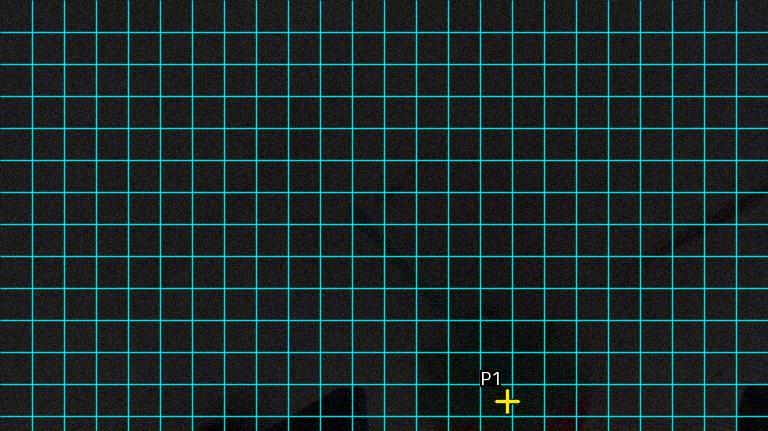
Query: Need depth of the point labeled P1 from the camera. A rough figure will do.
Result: 0.11 m.
